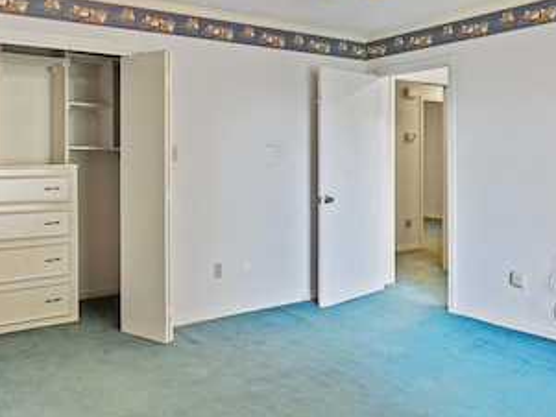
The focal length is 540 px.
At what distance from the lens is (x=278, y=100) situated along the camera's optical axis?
183 inches

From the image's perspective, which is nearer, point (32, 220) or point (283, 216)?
point (32, 220)

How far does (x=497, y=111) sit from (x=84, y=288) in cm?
379

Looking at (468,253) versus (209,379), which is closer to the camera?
(209,379)

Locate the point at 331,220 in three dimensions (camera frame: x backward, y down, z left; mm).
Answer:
(-4742, 90, -452)

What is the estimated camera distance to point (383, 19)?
14.7ft

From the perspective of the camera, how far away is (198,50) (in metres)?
4.17

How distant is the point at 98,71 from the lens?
4720mm

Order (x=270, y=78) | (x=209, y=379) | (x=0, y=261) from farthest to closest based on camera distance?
(x=270, y=78)
(x=0, y=261)
(x=209, y=379)

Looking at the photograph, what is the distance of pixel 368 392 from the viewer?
10.1ft

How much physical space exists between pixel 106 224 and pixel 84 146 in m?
0.76

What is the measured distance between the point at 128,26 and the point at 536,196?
10.6 ft

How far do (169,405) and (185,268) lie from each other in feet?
4.85

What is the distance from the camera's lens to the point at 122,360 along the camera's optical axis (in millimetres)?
3464

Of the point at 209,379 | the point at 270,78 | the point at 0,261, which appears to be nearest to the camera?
the point at 209,379

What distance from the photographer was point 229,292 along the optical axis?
177 inches

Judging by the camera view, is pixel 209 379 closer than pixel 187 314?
Yes

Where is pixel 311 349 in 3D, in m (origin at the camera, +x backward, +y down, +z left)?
(-3.73, 0.93, -0.21)

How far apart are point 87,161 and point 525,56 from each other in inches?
145

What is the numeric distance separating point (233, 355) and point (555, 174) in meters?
2.54

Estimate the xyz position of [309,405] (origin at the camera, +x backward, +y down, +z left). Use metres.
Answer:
(-2.92, 1.01, -0.15)

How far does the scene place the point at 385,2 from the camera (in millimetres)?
3973

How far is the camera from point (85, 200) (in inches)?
188
